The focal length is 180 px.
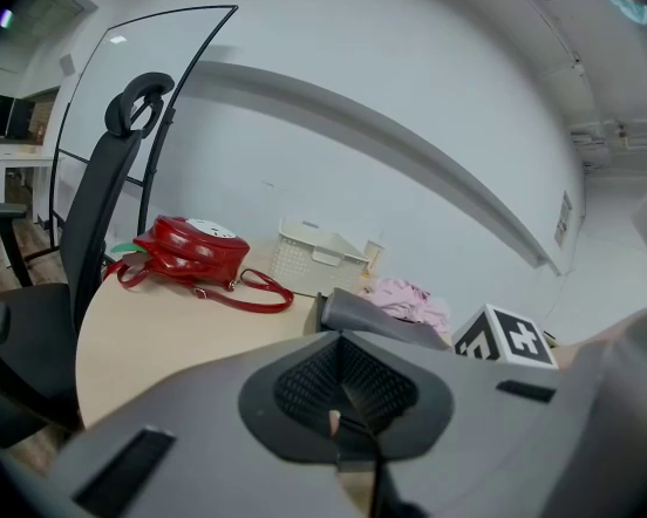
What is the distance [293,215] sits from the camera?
34.19 inches

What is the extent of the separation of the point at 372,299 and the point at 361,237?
53.3 centimetres

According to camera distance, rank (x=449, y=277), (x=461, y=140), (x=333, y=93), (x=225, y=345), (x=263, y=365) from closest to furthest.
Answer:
(x=263, y=365)
(x=225, y=345)
(x=333, y=93)
(x=461, y=140)
(x=449, y=277)

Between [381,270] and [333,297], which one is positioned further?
[381,270]

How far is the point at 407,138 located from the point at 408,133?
2.11 inches

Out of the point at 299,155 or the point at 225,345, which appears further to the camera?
the point at 299,155

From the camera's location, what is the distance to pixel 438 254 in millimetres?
978

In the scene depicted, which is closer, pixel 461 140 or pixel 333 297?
pixel 333 297

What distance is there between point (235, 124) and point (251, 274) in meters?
0.803

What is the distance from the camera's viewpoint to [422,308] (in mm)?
535

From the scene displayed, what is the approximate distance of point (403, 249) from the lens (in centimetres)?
95.4

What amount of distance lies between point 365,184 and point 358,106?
377 millimetres

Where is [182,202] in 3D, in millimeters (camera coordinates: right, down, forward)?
(-778, -298, 806)

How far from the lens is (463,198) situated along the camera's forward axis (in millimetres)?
871

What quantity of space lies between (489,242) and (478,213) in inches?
10.13

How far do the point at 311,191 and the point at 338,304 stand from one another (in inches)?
27.03

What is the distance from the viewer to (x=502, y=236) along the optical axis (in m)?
0.964

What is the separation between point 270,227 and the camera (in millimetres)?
882

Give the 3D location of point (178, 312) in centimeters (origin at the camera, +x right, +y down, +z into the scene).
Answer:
(-24.1, 9.1, 24.8)

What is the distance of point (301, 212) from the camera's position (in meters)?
0.867

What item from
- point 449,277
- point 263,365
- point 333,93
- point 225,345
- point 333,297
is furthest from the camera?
point 449,277

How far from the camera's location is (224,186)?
80.3cm

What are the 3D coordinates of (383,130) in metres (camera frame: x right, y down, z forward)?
(0.293, -0.640, 0.720)
